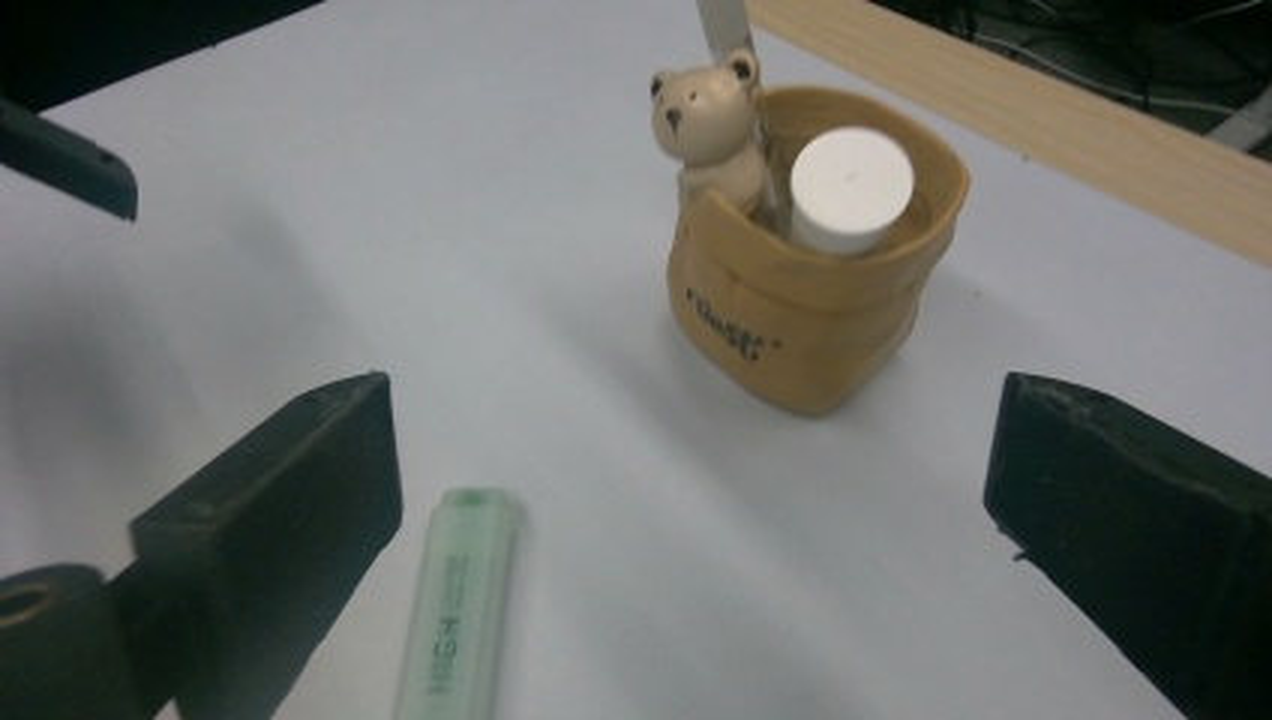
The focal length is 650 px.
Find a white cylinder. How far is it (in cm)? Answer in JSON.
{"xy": [853, 172], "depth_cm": 14.9}
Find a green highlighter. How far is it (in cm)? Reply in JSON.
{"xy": [460, 592], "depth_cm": 18.3}
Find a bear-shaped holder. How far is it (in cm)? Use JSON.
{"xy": [796, 316], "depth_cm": 18.1}
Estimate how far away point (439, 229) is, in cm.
29.6
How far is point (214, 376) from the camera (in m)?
0.256
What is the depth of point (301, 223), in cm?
30.7
